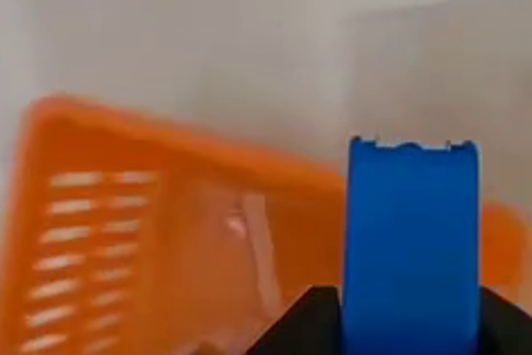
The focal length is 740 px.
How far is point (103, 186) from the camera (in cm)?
19.2
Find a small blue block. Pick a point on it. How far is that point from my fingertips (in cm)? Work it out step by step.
Where the fingertips would meet: pixel (394, 321), depth ≈ 11.0 cm
Small blue block: pixel (413, 288), depth ≈ 8.8 cm
Ahead = object depth - fingertip depth = 8.8 - 11.0 = -2.2 cm
Right of the fingertips ≈ 0.0 cm
Down from the fingertips ≈ -0.8 cm
Distance = √(ahead² + right² + down²) = √((-2.2)² + 0.0² + (-0.8)²) = 2.3 cm
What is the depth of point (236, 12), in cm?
21.1
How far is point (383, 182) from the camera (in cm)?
8.9
